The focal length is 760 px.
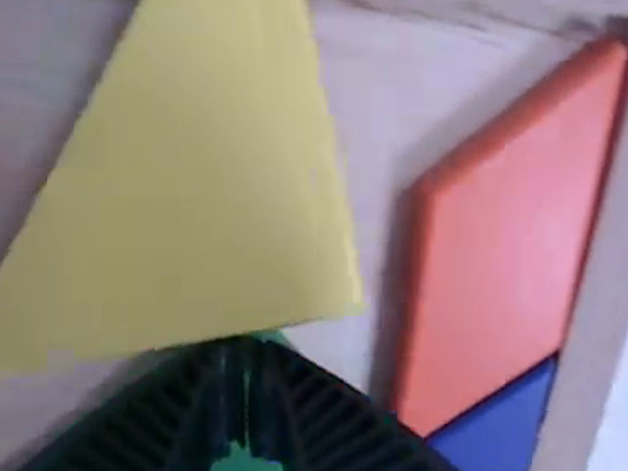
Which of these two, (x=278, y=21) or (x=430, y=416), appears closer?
(x=278, y=21)

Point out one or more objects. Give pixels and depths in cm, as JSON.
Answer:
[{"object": "orange parallelogram", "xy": [507, 232], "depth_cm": 11.9}, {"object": "large yellow triangle", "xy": [187, 182], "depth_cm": 11.1}]

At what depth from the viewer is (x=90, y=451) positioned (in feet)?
0.315

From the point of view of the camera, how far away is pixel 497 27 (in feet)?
0.375

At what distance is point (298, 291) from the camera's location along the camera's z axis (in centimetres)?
11.8

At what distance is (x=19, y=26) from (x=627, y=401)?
0.121 meters

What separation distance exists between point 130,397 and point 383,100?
0.058m

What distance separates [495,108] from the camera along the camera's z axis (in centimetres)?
11.9

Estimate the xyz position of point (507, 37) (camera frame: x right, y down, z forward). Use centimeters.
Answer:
(2.9, -2.9, 11.5)

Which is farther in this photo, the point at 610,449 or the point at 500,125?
the point at 610,449

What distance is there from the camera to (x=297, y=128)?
109 mm

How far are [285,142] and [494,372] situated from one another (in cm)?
5.3

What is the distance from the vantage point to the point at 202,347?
0.122 m

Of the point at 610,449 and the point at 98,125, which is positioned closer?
the point at 98,125

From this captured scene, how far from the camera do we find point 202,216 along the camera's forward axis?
0.113 m

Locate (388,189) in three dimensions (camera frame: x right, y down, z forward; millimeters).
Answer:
(12, -7, 123)

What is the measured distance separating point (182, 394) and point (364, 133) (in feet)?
0.160

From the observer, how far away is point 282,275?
117 millimetres
